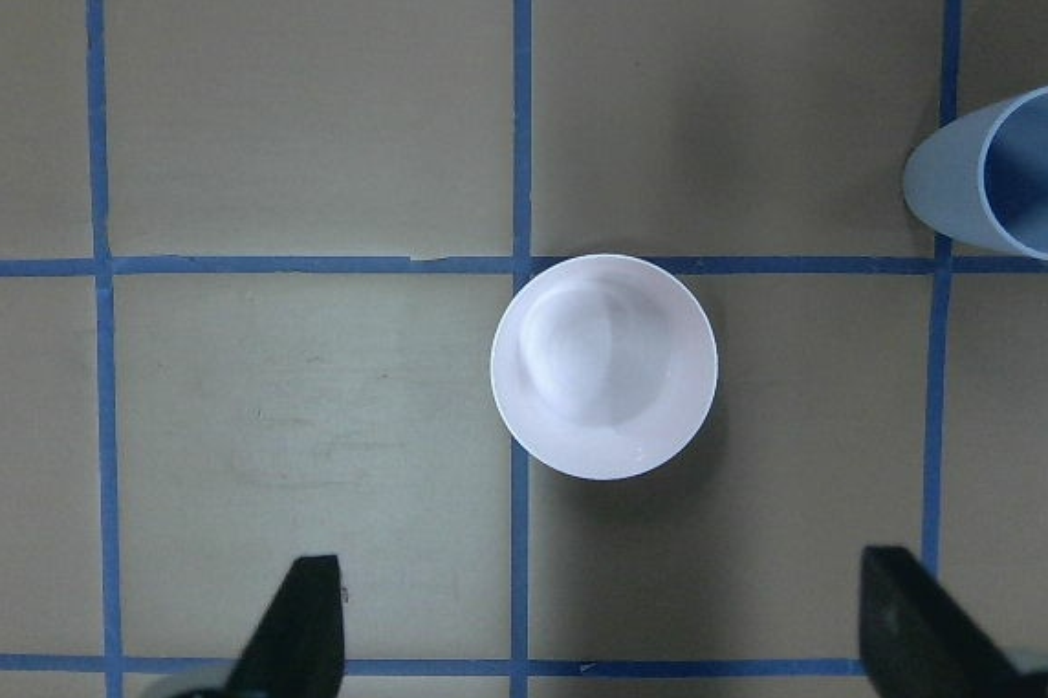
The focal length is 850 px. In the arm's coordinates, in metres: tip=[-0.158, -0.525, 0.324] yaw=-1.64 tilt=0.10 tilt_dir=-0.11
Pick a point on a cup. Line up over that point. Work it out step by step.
Cup: pixel (1010, 178)
Spot straight below the gripper: (553, 355)
Error right in the picture ≈ 0.251 m
Error up in the picture ≈ 0.095 m
Picture right, in the arm's axes = (cos(yaw), sin(yaw)) = (cos(-1.64), sin(-1.64)) = (-0.069, -0.998)
Picture up, in the arm's axes = (-sin(yaw), cos(yaw)) = (0.998, -0.069)
Move = error right × picture right + error up × picture up = 0.251 × (-0.069, -0.998) + 0.095 × (0.998, -0.069) = (0.077, -0.257) m
Target = tip + move = (-0.158, -0.525) + (0.077, -0.257) = (-0.081, -0.782) m
Distance to move = √(0.077² + (-0.257)²) = 0.268 m
Already lined up (within 0.02 m)? 0.268 ≥ 0.02, so no
